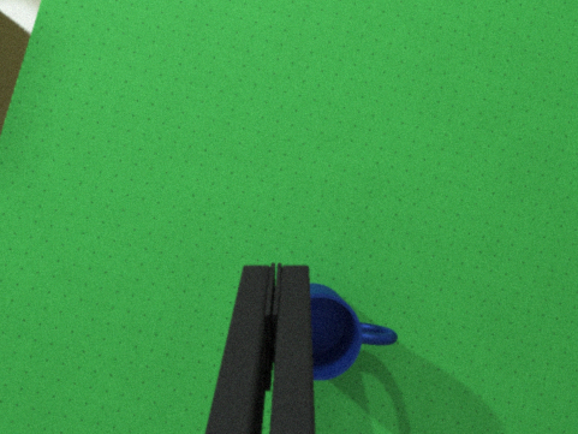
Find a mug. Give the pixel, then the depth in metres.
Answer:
[339,333], 0.507 metres

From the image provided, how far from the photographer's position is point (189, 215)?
1.672ft

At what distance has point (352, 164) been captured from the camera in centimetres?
51.5

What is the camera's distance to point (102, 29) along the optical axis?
0.511 metres

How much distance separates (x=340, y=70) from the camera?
51.7 centimetres

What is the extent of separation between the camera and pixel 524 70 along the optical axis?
0.521 m

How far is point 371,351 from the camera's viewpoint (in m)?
0.511

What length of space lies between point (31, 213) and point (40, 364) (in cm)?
13.8

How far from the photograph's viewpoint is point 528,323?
1.691ft

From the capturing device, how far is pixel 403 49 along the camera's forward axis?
519 millimetres

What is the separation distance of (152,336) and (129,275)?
0.195ft

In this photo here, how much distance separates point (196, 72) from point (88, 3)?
12.2 cm

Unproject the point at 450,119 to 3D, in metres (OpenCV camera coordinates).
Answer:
(0.159, -0.096, 0.518)

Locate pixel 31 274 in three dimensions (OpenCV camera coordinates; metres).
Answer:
(-0.235, 0.052, 0.505)

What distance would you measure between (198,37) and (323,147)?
0.525ft
